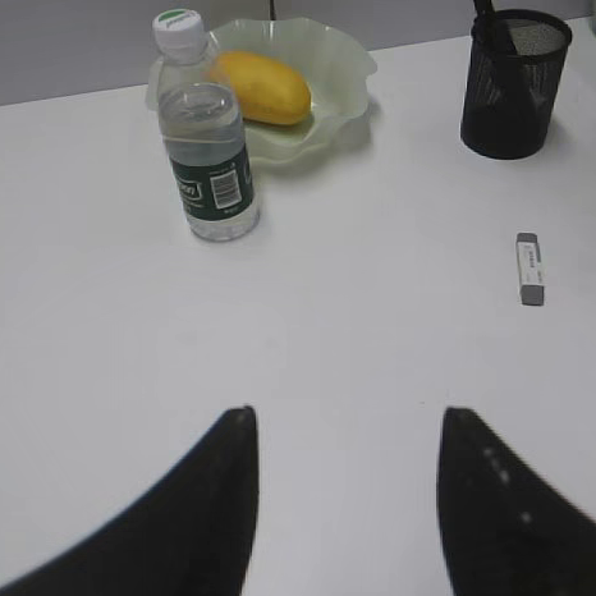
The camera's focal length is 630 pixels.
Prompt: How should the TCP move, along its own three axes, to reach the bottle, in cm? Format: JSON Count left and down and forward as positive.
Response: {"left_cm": 9, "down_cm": -3, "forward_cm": 33}

